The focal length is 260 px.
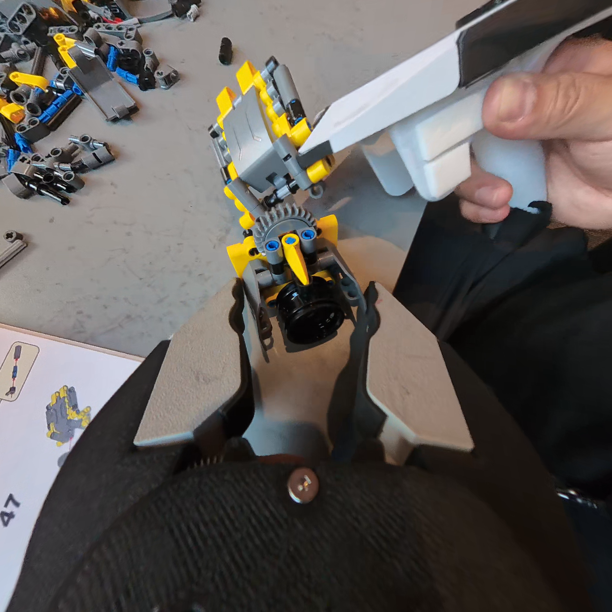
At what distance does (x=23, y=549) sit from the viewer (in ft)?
0.391

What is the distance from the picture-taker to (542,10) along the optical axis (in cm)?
8.3

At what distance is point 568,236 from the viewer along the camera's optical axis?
0.817 ft

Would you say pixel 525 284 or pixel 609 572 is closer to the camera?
pixel 609 572

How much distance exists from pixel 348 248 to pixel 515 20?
104 millimetres

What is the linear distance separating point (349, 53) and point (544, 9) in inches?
6.19

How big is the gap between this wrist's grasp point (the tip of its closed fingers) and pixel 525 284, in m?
0.228

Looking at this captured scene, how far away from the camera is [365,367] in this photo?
0.263 feet

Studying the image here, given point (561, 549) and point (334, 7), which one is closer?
point (561, 549)

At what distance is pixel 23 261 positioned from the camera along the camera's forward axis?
154mm

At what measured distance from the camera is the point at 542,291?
21.7cm

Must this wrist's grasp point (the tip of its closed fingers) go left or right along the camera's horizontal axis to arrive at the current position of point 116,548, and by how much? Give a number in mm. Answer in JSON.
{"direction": "left", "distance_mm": 31}

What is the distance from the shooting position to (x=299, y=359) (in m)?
0.143

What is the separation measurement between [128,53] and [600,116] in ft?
0.923

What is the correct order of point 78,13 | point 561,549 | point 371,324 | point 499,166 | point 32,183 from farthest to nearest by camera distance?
1. point 78,13
2. point 32,183
3. point 499,166
4. point 371,324
5. point 561,549

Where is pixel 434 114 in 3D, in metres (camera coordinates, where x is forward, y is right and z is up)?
(0.106, 0.053, 0.079)

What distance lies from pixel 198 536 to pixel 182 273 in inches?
5.41

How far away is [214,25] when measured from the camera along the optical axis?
0.202 metres

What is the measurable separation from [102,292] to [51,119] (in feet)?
0.432

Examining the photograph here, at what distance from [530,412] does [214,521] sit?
0.175 metres

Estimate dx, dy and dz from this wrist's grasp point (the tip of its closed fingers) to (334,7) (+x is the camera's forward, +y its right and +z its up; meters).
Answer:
(0.056, 0.024, 0.227)

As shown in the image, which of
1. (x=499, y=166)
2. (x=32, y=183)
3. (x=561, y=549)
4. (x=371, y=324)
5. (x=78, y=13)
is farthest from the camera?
(x=78, y=13)

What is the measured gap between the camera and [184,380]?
75 mm

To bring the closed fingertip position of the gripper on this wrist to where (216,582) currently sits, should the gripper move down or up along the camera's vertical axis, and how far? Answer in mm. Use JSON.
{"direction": "down", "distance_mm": 57}

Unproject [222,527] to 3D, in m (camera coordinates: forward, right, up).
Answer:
(0.044, -0.014, -0.038)

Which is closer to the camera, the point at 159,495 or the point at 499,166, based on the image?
the point at 159,495

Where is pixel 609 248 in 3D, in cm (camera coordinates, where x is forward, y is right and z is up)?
(29.8, 35.2, 6.6)
